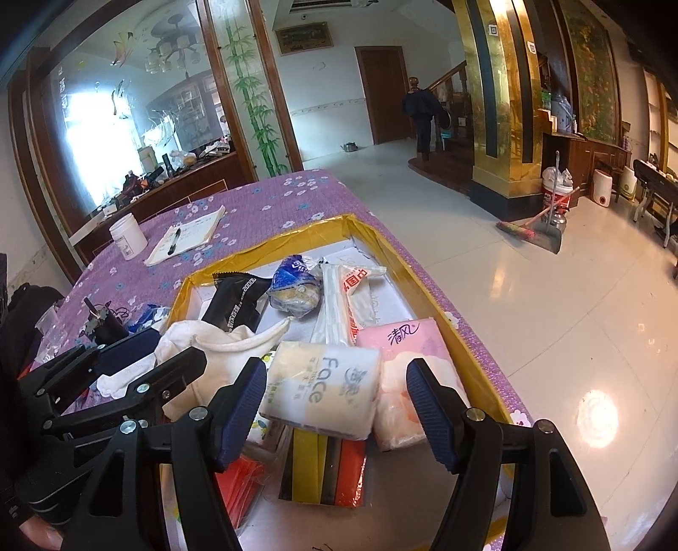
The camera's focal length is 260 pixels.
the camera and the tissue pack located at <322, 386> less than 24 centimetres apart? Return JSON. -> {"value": true}
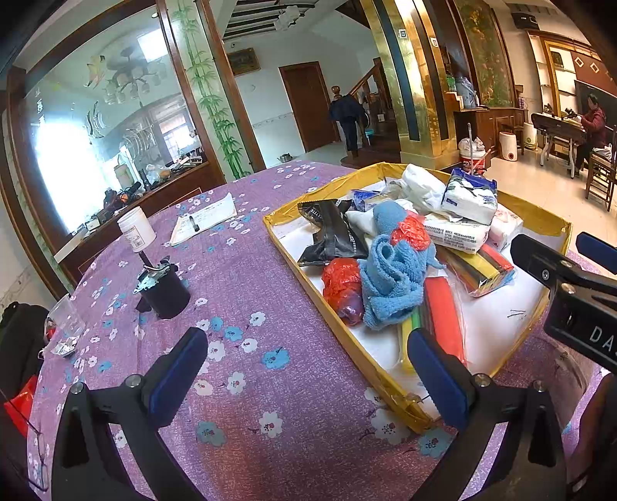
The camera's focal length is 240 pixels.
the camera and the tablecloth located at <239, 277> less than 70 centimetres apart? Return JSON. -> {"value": true}
